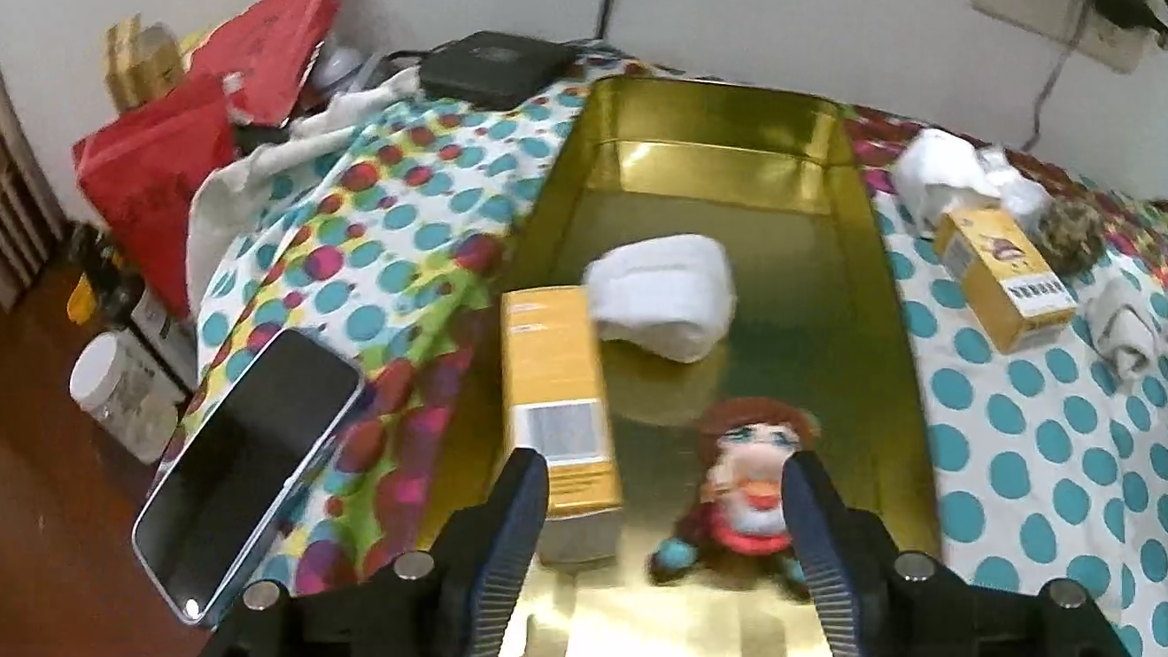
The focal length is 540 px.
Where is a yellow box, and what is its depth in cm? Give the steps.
Position in the image: (556, 389)
Edge pixels: (503, 436), (610, 419)
Span in the image = √((610 - 503)² + (436 - 419)²) = 108 px
Actual span ≈ 3.3 cm
Depth = focal length · actual span / span in the image = 540 · 3.3 / 108 = 16.5 cm
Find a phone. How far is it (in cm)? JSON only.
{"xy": [247, 468], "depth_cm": 18.3}
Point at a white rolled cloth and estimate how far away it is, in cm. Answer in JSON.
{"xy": [663, 295], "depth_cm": 21.1}
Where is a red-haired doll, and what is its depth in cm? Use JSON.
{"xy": [747, 486], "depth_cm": 15.8}
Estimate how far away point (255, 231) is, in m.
0.327
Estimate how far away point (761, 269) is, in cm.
28.6
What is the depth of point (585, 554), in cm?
17.5
